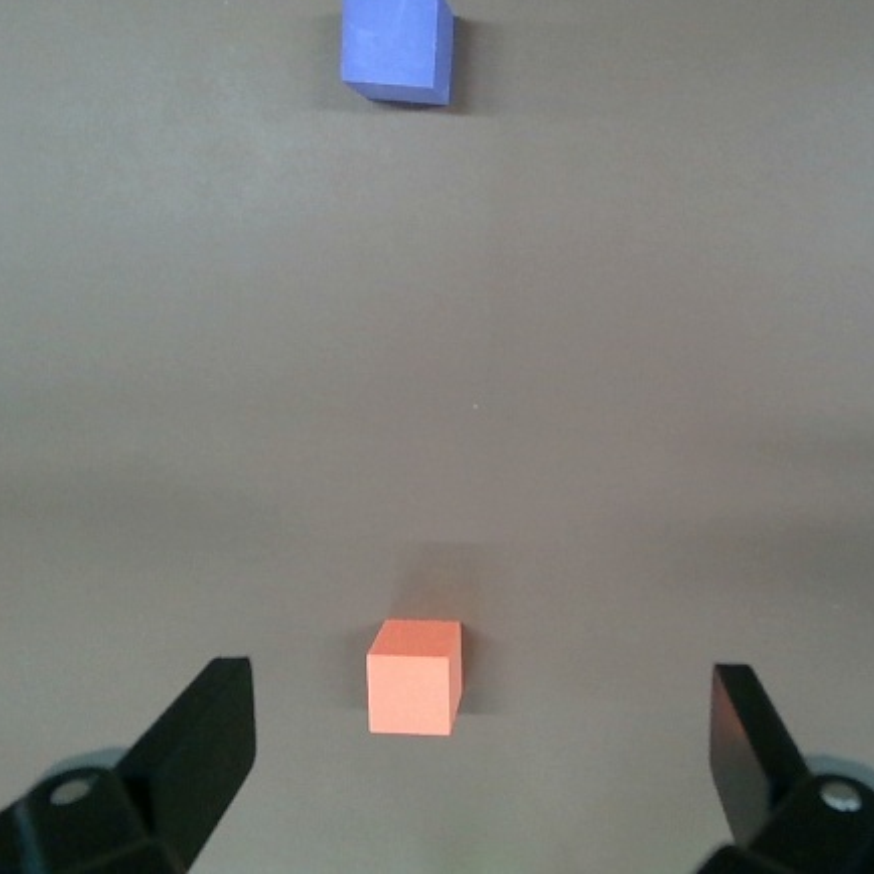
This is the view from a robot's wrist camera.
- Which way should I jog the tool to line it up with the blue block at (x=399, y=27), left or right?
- Left.
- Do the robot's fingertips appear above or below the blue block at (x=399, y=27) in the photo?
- Below.
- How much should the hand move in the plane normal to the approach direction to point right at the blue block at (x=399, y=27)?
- Left by 0.074 m, up by 0.250 m.
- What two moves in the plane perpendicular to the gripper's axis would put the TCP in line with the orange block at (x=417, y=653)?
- Left by 0.076 m, down by 0.178 m.
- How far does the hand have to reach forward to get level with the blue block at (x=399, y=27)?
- 0.352 m.
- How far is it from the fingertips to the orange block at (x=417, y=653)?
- 0.438 m.
